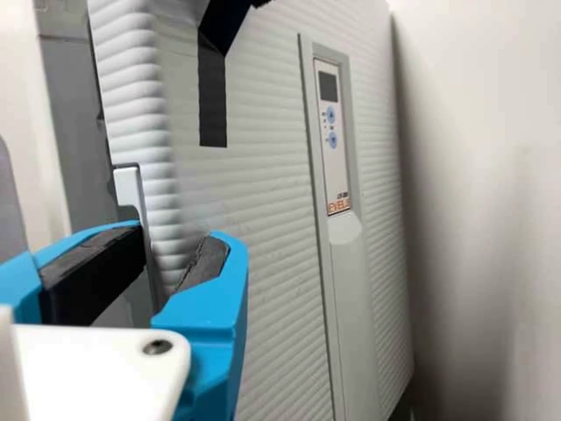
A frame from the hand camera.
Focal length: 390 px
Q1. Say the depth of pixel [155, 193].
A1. 4.8 inches

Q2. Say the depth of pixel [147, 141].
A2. 4.8 inches

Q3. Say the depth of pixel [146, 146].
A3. 4.8 inches

